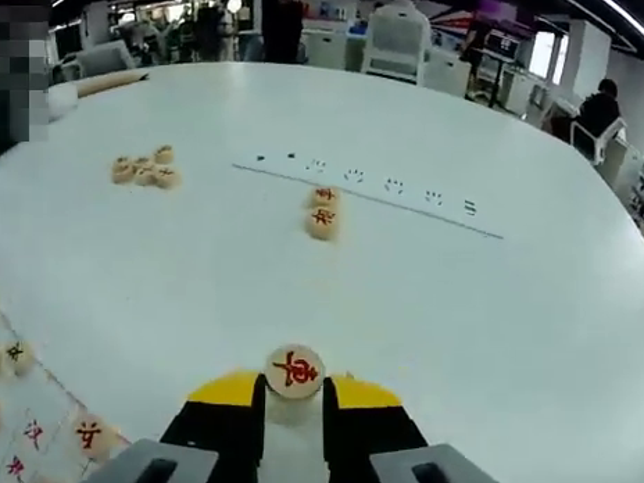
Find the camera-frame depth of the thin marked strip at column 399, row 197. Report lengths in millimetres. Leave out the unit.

281

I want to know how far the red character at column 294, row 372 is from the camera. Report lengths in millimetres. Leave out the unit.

113

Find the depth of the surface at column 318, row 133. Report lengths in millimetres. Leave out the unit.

376

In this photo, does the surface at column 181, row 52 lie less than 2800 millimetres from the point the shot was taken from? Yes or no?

no

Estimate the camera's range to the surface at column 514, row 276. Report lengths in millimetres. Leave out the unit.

216

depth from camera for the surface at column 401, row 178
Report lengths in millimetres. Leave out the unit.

309

